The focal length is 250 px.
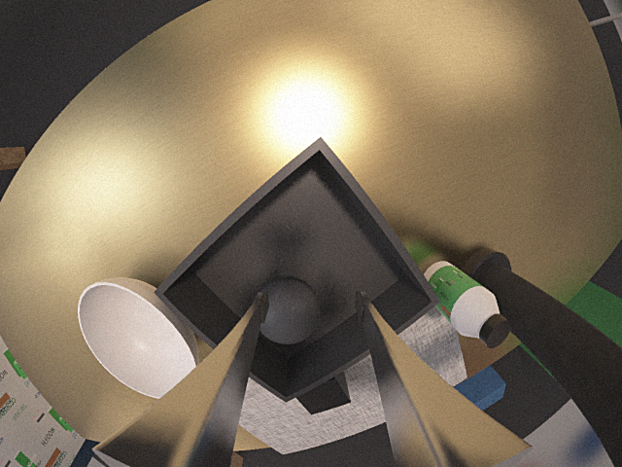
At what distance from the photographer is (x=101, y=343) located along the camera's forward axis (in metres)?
0.235

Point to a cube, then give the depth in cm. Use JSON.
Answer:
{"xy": [327, 395], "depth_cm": 25.6}

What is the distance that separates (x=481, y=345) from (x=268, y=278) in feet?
1.201

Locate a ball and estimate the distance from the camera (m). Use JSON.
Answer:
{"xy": [290, 311], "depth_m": 0.212}

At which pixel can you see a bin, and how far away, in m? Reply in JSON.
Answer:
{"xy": [310, 252], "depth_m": 0.265}

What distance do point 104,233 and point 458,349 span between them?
0.536 meters

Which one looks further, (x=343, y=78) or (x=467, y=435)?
(x=343, y=78)

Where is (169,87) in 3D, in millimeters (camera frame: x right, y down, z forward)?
(-155, -160, 214)

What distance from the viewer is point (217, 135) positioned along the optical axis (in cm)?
23.3

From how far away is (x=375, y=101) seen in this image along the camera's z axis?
0.762 ft

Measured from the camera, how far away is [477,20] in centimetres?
20.2

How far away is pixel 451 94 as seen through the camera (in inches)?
9.10

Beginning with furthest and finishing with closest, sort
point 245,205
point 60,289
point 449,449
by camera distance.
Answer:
1. point 60,289
2. point 245,205
3. point 449,449

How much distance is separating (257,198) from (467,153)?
24.6cm

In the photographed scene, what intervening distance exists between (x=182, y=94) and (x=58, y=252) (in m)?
0.311

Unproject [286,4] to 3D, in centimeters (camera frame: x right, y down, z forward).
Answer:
(-2.7, -25.3, 19.7)

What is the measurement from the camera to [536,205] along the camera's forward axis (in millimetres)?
272

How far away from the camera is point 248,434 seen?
1.162 feet

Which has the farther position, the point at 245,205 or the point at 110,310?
the point at 110,310

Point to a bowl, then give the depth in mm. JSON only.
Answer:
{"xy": [136, 335], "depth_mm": 280}

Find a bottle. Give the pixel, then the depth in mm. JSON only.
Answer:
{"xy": [467, 305], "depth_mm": 197}

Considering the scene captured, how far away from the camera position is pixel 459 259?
0.928 ft
